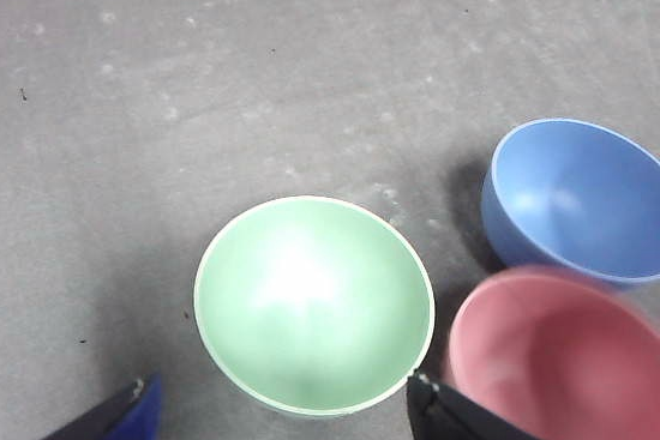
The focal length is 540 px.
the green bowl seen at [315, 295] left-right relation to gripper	right
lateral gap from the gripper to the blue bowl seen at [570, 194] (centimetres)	right: 24.2
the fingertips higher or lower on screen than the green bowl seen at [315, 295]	lower
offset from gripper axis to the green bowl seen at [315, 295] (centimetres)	right: 2.3, down: 8.6
